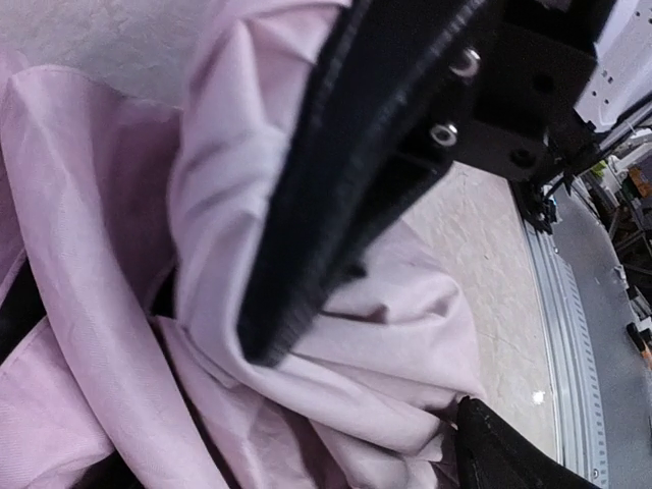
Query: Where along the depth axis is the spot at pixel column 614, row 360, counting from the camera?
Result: 0.375 metres
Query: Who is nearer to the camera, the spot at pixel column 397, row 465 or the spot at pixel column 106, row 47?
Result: the spot at pixel column 397, row 465
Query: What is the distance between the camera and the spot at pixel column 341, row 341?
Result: 0.070 metres
